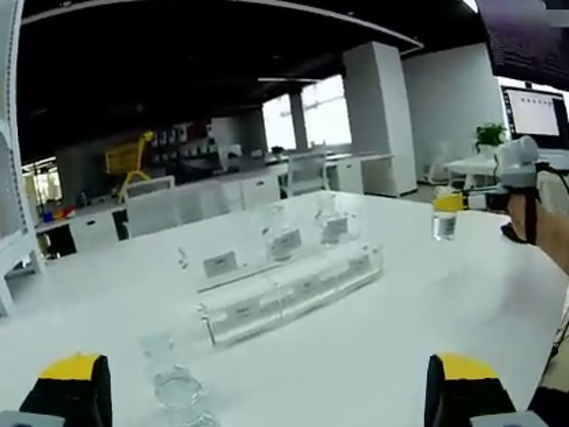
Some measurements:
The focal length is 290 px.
Input: dist the table at 367,351 to the small bottle at 445,218? Round it. Tell me briefly.
Output: The table at 367,351 and the small bottle at 445,218 are 26 centimeters apart.
Input: Please estimate how far pixel 295,218 lies from pixel 475,276. Round it. Tell me briefly.
Output: distance from pixel 295,218 to pixel 475,276 is roughly 66 centimeters
Input: What's the difference between how far pixel 381,156 is and how far the small bottle at 445,218 is from the camera? Round it. Tell me briefly.
Output: Relative to the camera, pixel 381,156 is deeper than the small bottle at 445,218 by 351 centimeters.
Input: Find the distance between pixel 395,86 and pixel 441,291. Round it. Tell me briefly.
Output: The vector from pixel 395,86 to pixel 441,291 has a length of 459 centimeters.
